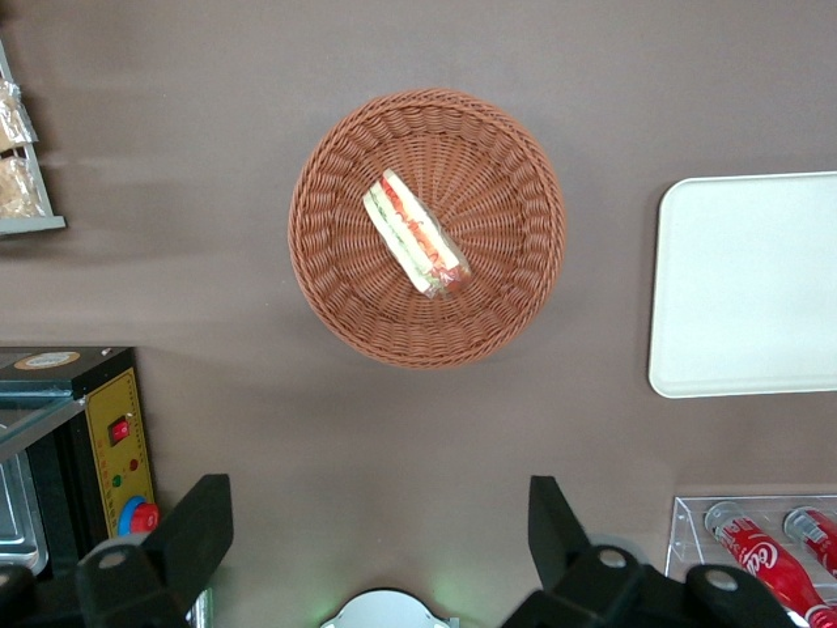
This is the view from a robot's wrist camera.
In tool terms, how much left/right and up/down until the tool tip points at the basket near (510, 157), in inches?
4.2 inches right and 6.3 inches up.
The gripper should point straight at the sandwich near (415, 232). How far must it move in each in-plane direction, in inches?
0.3 inches right and 3.2 inches up.
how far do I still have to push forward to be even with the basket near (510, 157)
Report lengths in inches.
15.8 inches.
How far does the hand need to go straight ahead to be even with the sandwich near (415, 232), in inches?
13.7 inches.
